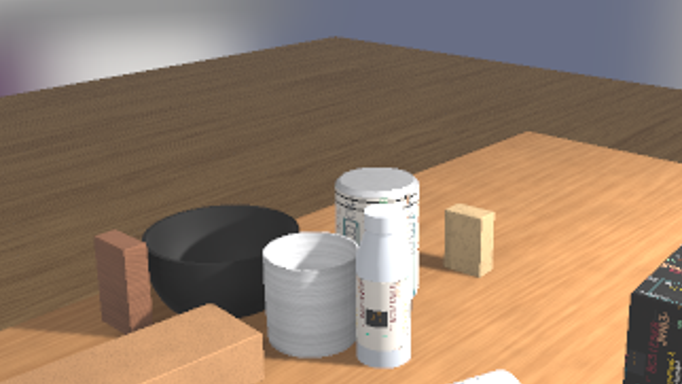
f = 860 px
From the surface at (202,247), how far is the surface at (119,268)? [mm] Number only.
144
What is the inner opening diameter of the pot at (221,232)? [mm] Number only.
132
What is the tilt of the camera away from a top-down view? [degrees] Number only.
70
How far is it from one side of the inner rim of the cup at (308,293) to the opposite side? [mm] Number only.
75
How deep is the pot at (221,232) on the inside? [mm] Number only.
54
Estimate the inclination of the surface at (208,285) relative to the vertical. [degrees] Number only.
6
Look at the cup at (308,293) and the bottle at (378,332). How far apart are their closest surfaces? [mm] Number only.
6
